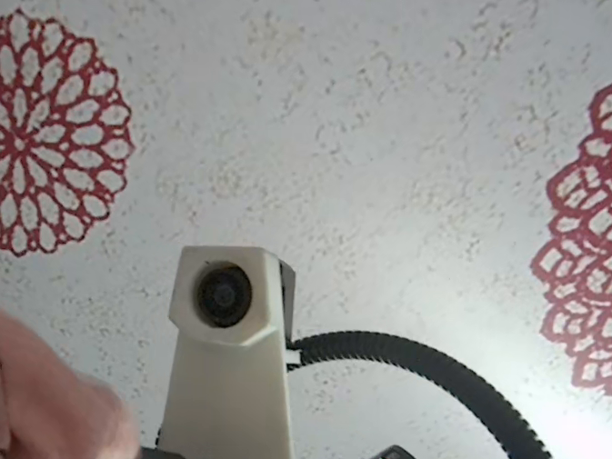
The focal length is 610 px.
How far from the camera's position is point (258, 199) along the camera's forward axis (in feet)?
1.61

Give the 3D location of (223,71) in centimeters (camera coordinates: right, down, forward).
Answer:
(-6.2, -10.7, 45.6)

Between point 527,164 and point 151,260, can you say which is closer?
point 151,260

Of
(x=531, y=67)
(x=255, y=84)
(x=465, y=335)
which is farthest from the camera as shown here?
(x=465, y=335)

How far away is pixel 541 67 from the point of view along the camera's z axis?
1.695 feet

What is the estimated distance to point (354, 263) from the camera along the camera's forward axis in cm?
52.9

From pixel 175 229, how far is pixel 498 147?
24.3cm

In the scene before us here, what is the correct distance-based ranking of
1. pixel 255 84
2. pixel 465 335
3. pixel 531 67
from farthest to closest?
1. pixel 465 335
2. pixel 531 67
3. pixel 255 84

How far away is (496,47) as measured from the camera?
0.50 meters

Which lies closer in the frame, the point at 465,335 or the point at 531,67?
the point at 531,67

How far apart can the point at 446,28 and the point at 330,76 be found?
0.08 m

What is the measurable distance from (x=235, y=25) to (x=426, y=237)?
21.6 cm

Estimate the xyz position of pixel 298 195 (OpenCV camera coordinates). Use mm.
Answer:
(-10, -24, 500)

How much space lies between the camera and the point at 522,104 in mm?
522

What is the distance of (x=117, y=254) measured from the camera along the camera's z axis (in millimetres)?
476

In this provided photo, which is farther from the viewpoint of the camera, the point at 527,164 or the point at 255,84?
the point at 527,164

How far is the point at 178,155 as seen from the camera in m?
0.47

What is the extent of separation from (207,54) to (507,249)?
0.28m

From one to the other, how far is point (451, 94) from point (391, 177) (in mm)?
66

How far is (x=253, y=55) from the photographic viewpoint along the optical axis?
45.8 centimetres

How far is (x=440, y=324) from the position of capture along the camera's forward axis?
565 millimetres

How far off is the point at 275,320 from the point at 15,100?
307 millimetres

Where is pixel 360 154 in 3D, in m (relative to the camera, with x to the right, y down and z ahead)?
(0.034, -0.051, 0.503)
